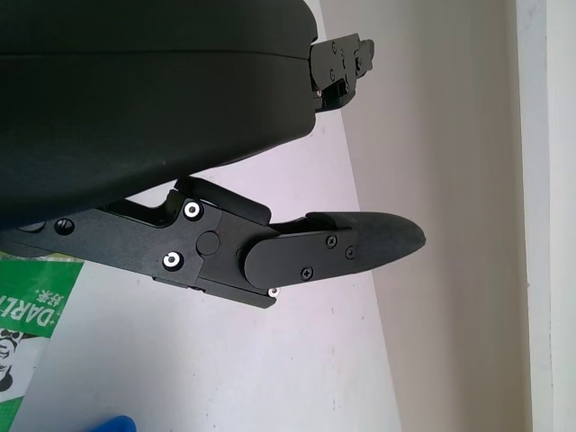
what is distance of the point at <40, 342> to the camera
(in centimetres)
The point at <40, 342> sits about 12.7 centimetres away.

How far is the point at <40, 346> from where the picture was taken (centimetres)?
12.7 centimetres from the camera.

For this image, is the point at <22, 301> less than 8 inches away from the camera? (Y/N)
Y

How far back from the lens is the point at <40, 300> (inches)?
I'd say 5.0 inches.

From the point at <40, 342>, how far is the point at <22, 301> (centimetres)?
Straight line: 1.8 centimetres.

